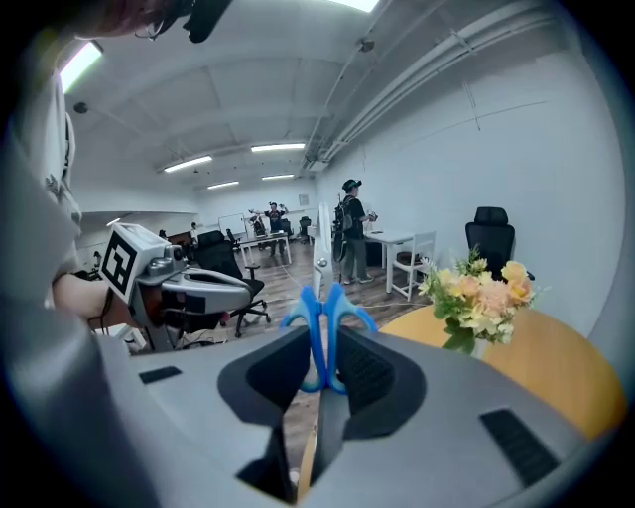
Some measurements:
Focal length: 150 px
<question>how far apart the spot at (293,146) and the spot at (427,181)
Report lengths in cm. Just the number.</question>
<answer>295.9</answer>
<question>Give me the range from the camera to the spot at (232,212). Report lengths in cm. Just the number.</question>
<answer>537.0</answer>
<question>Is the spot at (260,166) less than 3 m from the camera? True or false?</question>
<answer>False</answer>
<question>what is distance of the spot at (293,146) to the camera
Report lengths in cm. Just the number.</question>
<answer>308.6</answer>
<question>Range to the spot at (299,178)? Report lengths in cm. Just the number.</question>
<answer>547.7</answer>
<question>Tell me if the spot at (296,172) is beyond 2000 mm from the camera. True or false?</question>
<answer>True</answer>
